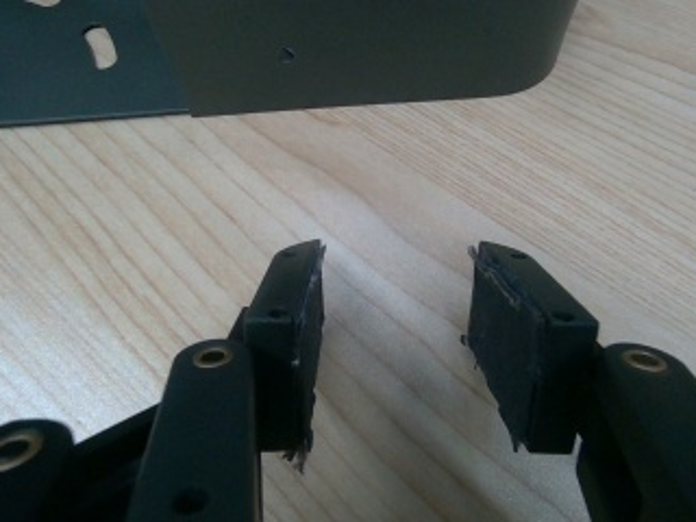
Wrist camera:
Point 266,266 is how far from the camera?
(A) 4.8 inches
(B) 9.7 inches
A

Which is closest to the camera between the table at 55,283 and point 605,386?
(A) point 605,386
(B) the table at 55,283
A

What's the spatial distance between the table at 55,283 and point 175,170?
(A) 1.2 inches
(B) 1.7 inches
B

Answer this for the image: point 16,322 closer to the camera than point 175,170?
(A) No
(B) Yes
B

